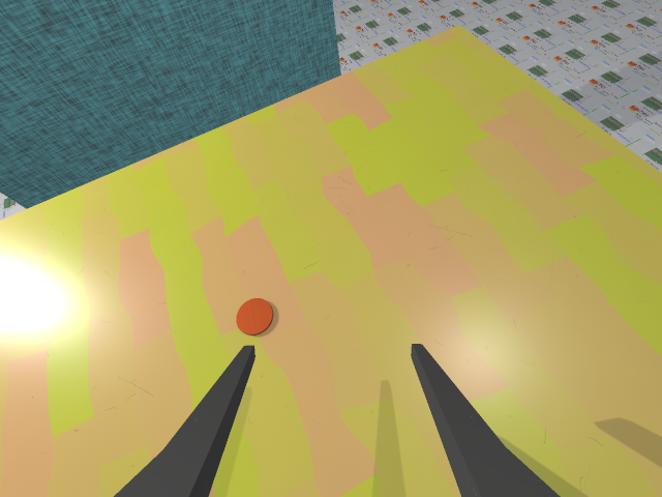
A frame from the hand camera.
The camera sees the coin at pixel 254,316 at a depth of 8 inches.
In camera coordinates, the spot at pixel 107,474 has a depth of 7 inches.
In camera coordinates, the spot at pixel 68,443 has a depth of 7 inches.
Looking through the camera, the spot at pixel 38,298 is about 9 inches away.
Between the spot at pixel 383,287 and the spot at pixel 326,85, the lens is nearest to the spot at pixel 383,287.
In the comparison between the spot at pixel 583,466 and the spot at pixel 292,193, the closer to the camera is the spot at pixel 583,466.
